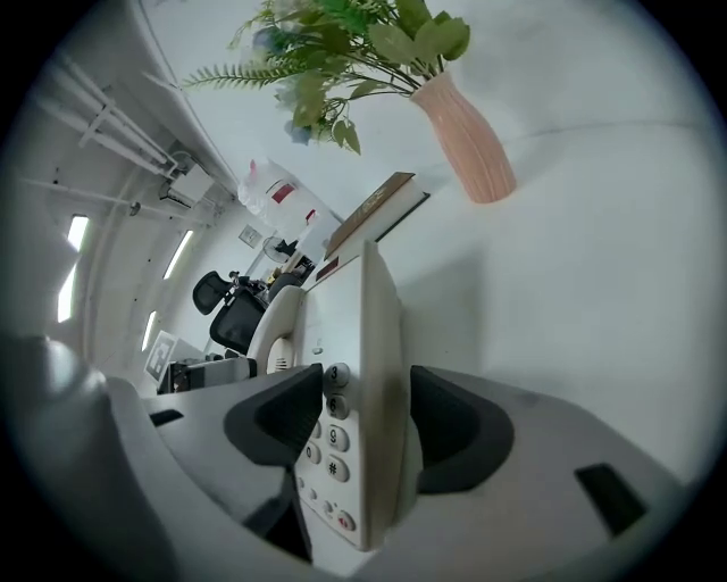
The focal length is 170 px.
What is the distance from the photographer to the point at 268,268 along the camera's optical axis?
15.246ft

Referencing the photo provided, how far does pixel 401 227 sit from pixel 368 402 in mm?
249

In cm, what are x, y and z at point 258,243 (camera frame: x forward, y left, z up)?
(437.4, 296.3, 113.7)

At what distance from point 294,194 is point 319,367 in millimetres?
1049

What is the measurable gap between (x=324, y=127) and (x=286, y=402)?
0.283 meters

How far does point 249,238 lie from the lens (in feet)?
13.848

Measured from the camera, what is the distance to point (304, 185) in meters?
0.862

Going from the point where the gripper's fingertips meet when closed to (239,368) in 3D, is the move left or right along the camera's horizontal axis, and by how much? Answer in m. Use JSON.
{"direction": "left", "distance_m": 0.098}

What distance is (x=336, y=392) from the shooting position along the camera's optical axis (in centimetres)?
10.1

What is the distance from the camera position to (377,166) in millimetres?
421

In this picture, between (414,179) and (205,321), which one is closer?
(414,179)

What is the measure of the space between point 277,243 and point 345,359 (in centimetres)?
495.2

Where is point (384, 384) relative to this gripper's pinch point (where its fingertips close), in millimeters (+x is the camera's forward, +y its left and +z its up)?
(-7, -21, -11)

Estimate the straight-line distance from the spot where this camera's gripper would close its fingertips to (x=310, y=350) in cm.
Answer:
4.7

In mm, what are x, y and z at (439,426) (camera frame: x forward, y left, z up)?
(67, -38, -71)

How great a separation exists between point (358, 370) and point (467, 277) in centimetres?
11.1

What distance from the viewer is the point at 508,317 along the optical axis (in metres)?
0.089

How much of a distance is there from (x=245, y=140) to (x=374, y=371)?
126.7 centimetres

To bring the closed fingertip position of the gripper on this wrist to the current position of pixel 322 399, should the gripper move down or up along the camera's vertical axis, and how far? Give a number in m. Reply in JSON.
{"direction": "down", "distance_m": 0.025}

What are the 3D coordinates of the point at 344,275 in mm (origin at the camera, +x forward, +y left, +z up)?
(136, 14, 7)

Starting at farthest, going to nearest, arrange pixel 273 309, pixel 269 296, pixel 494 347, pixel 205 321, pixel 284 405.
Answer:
pixel 205 321 → pixel 269 296 → pixel 273 309 → pixel 494 347 → pixel 284 405

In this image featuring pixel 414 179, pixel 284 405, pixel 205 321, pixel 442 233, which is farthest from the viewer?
pixel 205 321

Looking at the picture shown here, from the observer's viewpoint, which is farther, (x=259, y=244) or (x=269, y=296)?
(x=259, y=244)

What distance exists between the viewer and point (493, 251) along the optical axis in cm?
12.2

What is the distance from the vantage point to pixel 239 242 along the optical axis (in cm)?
410.1

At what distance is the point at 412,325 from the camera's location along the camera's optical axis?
14.4 cm

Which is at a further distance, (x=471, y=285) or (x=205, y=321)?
(x=205, y=321)
